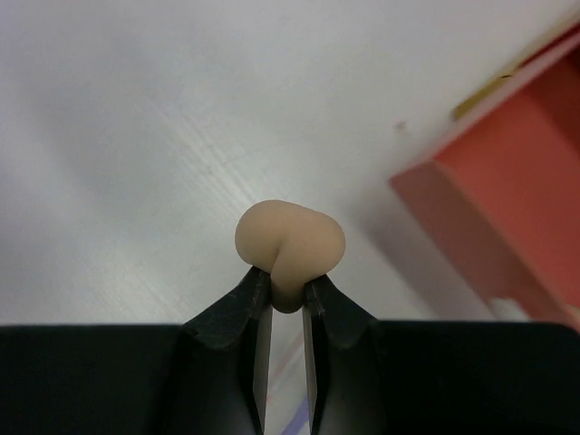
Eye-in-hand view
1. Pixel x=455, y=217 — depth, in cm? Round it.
17 centimetres.
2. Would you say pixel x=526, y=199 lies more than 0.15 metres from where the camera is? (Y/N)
Y.
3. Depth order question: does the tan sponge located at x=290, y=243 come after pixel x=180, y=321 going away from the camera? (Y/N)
N.
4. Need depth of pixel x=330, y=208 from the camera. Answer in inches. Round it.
11 inches.
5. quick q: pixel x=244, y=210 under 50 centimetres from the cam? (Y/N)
Y.
